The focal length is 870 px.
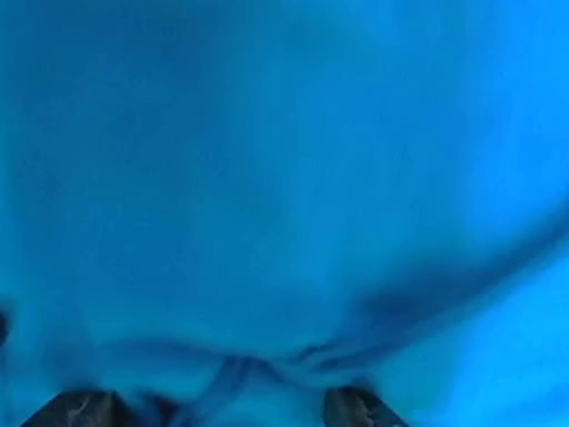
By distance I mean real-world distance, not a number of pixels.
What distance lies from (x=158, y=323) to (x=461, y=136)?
53 mm

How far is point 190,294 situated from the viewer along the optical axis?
131 millimetres

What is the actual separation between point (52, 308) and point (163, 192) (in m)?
0.026

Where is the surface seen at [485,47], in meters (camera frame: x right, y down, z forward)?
(0.027, -0.022, 0.123)

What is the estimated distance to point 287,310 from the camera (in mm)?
132

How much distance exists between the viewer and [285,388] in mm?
141

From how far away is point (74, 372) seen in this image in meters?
0.136

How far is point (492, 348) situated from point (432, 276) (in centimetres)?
1.6

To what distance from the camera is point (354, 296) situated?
13.3 cm

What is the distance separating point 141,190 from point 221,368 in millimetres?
33

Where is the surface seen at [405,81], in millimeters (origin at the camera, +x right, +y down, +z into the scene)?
(17, -18, 123)

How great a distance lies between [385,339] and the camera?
13.8 centimetres

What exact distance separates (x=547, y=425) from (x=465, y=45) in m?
0.066

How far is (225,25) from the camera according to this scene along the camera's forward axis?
0.119 meters

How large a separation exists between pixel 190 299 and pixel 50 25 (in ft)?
0.144

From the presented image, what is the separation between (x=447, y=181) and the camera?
0.129m

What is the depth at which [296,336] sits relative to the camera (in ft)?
0.442

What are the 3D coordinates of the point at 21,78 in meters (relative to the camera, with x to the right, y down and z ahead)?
(-0.037, -0.019, 0.120)
